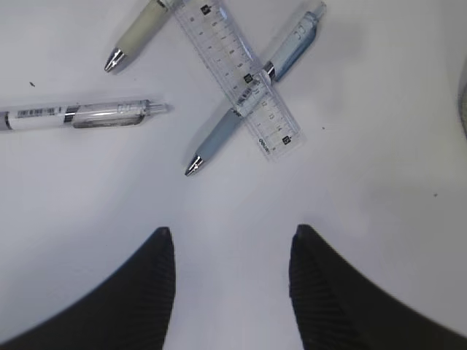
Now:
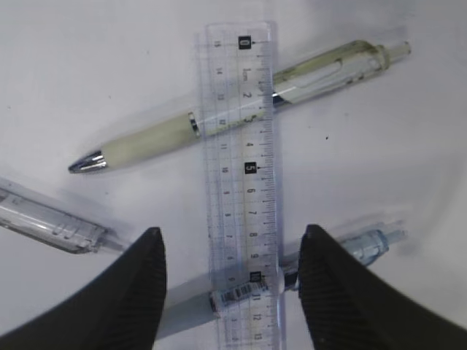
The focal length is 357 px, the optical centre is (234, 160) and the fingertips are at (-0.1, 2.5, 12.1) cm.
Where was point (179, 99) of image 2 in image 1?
out of view
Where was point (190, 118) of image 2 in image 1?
out of view
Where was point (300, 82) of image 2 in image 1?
out of view
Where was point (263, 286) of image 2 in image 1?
[256, 83]
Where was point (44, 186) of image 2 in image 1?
[97, 92]
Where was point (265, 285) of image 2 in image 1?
[257, 81]
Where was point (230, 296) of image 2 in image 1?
[241, 99]
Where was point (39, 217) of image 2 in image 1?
[104, 109]
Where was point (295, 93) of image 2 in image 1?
out of view
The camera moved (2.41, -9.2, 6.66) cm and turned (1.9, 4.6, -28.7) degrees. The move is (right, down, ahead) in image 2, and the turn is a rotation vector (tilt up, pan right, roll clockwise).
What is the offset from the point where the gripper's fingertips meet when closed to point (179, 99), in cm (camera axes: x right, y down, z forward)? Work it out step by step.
Match in image 1: out of view, so can't triangulate
Depth ≈ 15.3 cm
Right of the camera = (x - centre x) * depth / focal length = (179 - 234) * 15.3 / 357 = -2.4 cm
Down from the camera = (y - centre y) * depth / focal length = (99 - 160) * 15.3 / 357 = -2.6 cm
Offset = (right, down, depth) - fingertips = (-2.4, -2.6, 15.3) - (-0.1, 2.5, 12.1) = (-2.3, -5.1, 3.2) cm
Between the fingers? no
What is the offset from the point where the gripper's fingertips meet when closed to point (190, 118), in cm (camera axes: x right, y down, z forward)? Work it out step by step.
Match in image 1: out of view, so can't triangulate
Depth ≈ 14.8 cm
Right of the camera = (x - centre x) * depth / focal length = (190 - 234) * 14.8 / 357 = -1.8 cm
Down from the camera = (y - centre y) * depth / focal length = (118 - 160) * 14.8 / 357 = -1.7 cm
Offset = (right, down, depth) - fingertips = (-1.8, -1.7, 14.8) - (-0.1, 2.5, 12.1) = (-1.7, -4.2, 2.7) cm
Between the fingers? no
